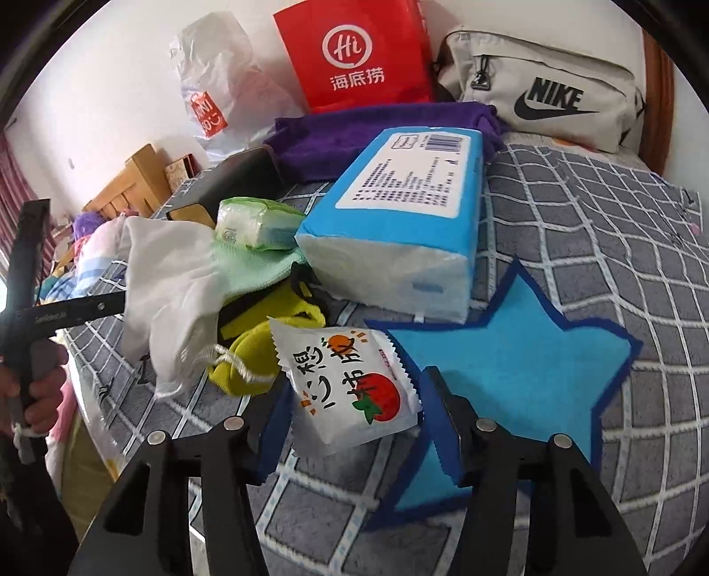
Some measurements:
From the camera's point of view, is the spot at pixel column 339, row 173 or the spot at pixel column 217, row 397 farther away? Probably the spot at pixel column 339, row 173.
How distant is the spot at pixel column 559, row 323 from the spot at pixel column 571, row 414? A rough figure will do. roughly 53 mm
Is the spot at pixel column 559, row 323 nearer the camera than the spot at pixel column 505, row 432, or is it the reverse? Looks like the spot at pixel column 505, row 432.
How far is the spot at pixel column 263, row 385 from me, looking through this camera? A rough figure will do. About 129 mm.
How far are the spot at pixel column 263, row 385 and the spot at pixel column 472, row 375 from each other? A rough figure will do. Looks like 105 mm.
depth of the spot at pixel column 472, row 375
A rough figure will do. Looks like 122 mm.
